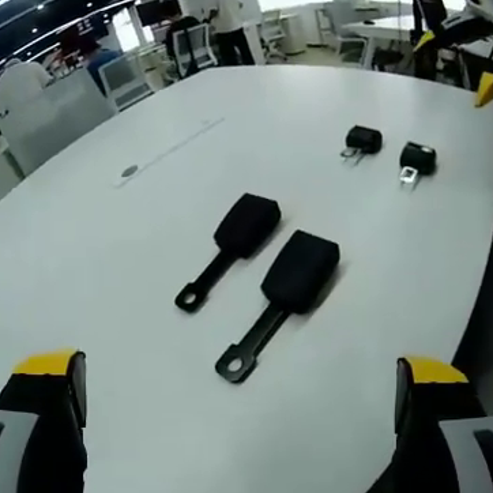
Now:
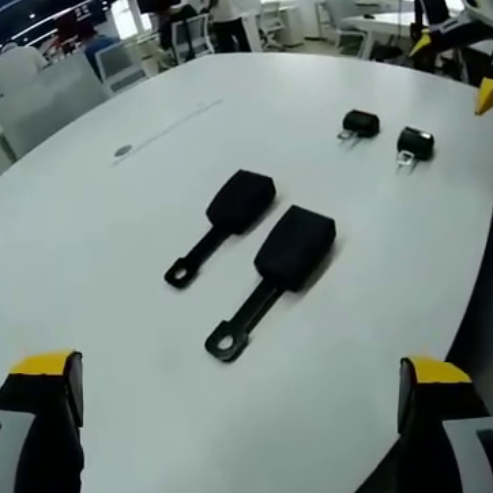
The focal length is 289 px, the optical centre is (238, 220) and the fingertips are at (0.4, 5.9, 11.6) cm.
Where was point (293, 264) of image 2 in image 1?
[299, 288]
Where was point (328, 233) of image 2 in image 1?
[332, 256]
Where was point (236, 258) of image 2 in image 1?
[243, 282]
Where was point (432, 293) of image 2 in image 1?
[434, 310]
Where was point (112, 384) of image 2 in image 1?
[124, 403]
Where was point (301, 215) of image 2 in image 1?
[306, 240]
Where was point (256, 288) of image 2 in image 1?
[263, 312]
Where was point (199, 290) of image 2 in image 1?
[209, 315]
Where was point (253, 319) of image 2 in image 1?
[261, 342]
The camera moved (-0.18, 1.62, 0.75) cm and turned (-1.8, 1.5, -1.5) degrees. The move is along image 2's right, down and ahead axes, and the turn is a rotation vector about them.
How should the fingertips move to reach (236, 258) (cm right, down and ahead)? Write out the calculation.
Same point in image 1: (243, 282)
Lens distortion: small
Without the rotation = (243, 282) rotated by (1.8, -1.5, 1.5) degrees = (234, 273)
Disparity in y = 273 - 258 = 15 px
Pixels from centre = 273 - 220 = 53 px
Depth = (focal length · move down - pixels from centre · move ahead) / disparity = (289 · 1.62 - 53 · 0.75) / 15 = (468.18 - 39.75) / 15 = 428.43 / 15 = 28.6 cm
Right of the camera = (x - centre x) · depth / focal length = (236 - 238) · 28.6 / 289 = -0.2 cm
Down from the camera = (y - centre y) · depth / focal length = (258 - 220) · 28.6 / 289 = 3.8 cm
Offset = (right, down, depth) - fingertips = (-0.2, 3.8, 28.6) - (0.4, 5.9, 11.6) = (-0.6, -2.1, 17.0) cm
Would the fingertips close on that exact spot? no
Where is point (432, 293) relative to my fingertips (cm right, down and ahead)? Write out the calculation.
Same point in image 1: (434, 310)
Lens distortion: too large to triangulate
Depth by eye ≈ 20.5 cm
Right of the camera ≈ 16.8 cm
Down from the camera ≈ 6.3 cm
Offset = (right, down, depth) - fingertips = (16.8, 6.3, 20.5) - (0.4, 5.9, 11.6) = (16.4, 0.4, 8.9) cm
Would the fingertips close on that exact spot? no
